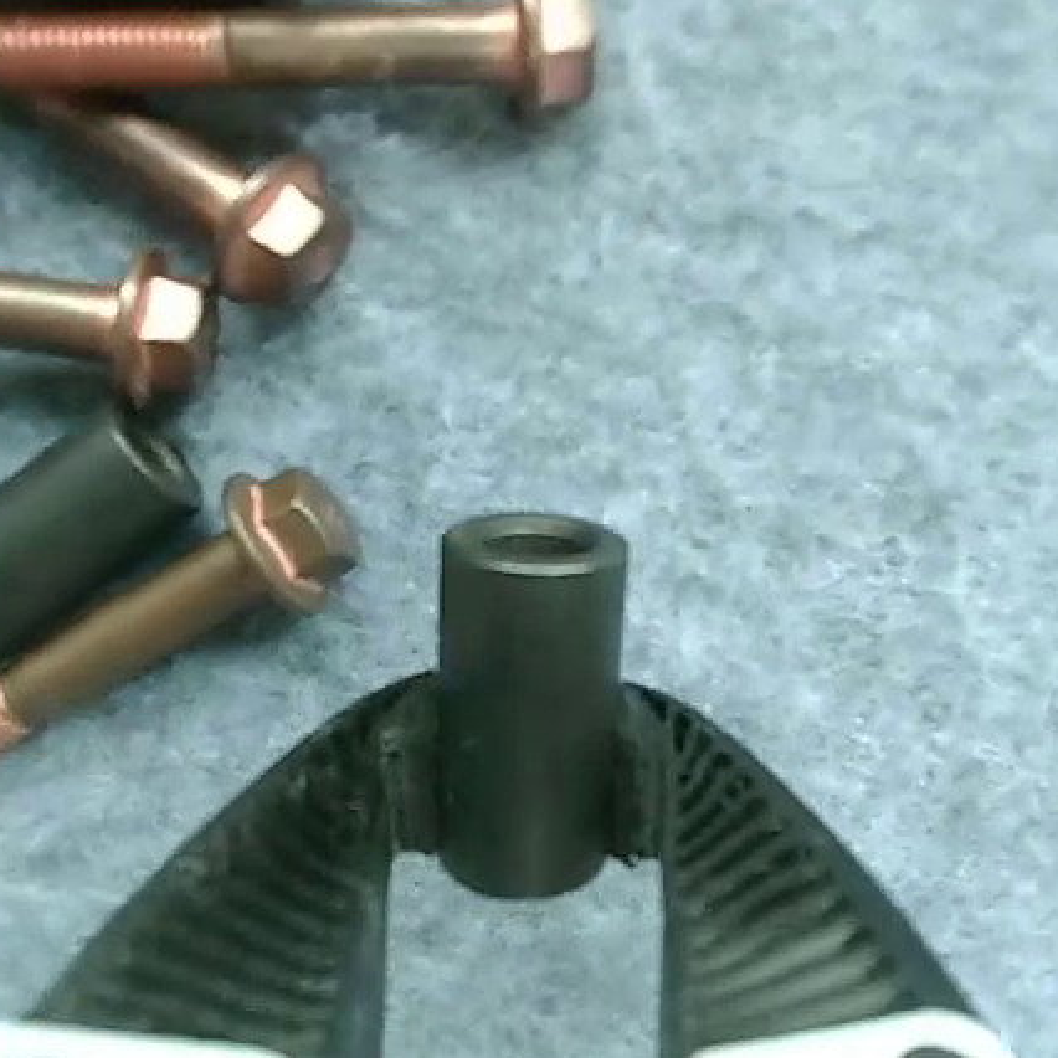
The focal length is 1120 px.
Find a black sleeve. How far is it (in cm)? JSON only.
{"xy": [532, 646], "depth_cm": 10.5}
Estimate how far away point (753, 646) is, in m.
0.151
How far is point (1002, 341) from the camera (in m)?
0.152
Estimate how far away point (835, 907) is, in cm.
9.0
